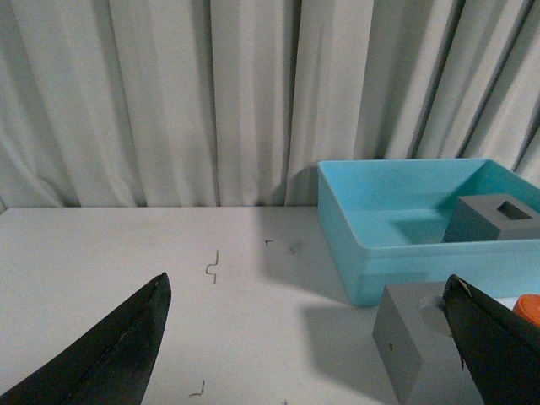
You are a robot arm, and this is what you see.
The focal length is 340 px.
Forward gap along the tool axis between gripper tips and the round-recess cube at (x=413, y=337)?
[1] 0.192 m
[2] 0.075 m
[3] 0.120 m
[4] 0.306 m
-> 3
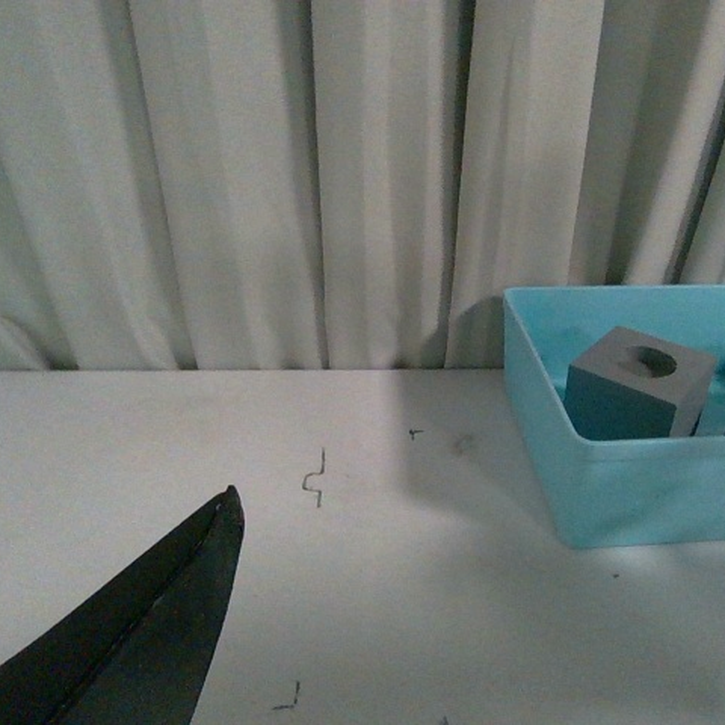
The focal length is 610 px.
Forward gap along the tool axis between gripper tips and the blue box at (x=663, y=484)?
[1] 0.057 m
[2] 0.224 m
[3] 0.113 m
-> 2
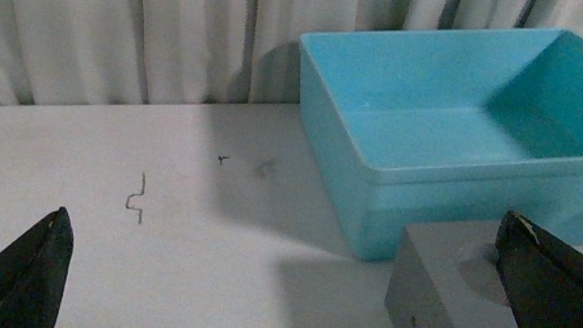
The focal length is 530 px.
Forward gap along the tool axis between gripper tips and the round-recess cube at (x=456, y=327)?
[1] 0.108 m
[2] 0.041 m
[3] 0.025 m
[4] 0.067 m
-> 1
